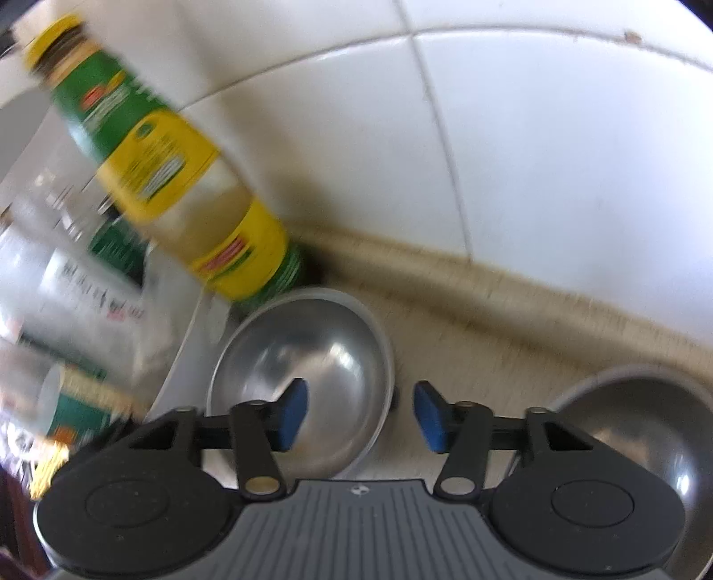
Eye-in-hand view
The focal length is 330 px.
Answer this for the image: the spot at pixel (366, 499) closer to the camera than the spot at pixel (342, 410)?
Yes.
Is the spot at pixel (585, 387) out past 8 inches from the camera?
No.
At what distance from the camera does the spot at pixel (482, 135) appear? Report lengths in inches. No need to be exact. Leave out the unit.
4
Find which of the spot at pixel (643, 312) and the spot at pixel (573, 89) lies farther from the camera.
spot at pixel (643, 312)
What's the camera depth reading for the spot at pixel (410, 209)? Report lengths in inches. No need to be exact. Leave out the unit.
7
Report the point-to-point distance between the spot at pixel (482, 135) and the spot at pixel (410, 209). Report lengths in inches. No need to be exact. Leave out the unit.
3
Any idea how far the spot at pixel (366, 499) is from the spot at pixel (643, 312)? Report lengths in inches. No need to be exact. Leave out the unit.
6
